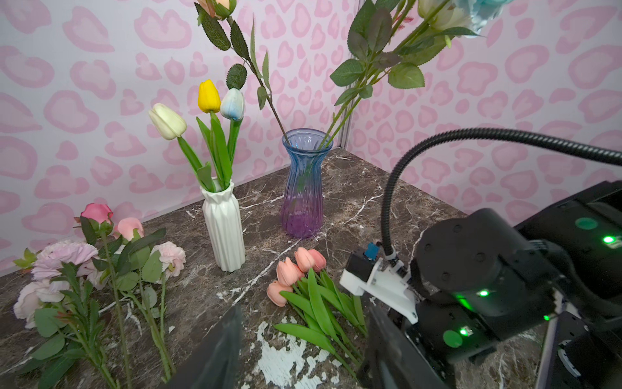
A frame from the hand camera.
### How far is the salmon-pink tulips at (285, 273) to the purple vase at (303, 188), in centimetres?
16.1 cm

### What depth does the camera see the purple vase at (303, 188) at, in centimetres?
45.8 cm

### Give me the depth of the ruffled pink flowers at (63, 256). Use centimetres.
32.7 cm

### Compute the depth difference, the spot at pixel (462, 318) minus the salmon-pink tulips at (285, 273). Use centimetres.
-20.8 cm

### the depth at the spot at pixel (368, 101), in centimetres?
83.4 cm

